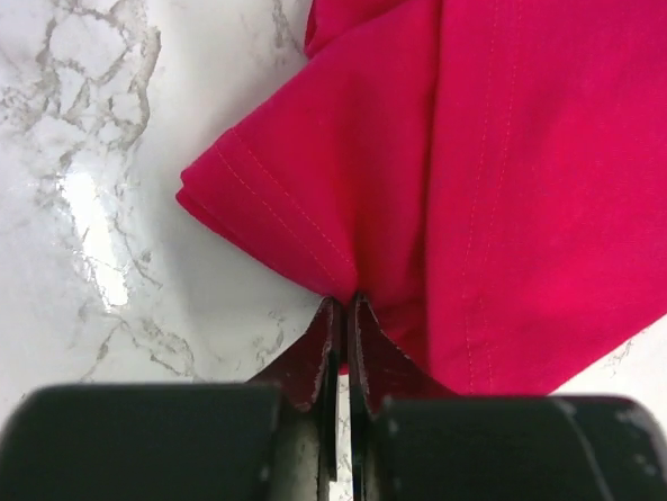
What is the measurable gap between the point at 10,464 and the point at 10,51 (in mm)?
118

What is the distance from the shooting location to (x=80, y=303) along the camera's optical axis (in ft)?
0.423

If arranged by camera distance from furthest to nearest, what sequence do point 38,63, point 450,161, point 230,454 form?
point 450,161, point 38,63, point 230,454

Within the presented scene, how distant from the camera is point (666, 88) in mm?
154

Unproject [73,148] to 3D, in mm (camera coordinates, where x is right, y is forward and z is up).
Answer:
(-70, 120, 28)

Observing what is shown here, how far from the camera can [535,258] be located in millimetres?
154

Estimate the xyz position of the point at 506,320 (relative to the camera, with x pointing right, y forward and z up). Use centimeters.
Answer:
(6.3, 15.7, -2.5)

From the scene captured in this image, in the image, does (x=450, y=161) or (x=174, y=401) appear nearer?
(x=174, y=401)

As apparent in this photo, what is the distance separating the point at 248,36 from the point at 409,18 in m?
0.047

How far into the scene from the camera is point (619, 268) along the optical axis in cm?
16.4

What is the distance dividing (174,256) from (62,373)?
4.7 centimetres

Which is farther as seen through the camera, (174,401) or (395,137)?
(395,137)

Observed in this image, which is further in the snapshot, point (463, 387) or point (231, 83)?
point (463, 387)

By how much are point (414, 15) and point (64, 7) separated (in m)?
0.093

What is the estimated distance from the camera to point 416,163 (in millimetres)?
135

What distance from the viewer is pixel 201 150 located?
0.426 feet

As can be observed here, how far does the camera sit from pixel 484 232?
0.147m

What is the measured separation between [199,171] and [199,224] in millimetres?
17

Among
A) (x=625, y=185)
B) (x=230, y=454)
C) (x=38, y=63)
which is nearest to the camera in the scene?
(x=230, y=454)

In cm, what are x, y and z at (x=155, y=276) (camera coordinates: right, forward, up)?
(-5.3, 13.3, -0.8)

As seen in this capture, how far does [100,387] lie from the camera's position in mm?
36

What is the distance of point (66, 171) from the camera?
0.397 feet

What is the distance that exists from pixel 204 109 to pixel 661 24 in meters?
0.157
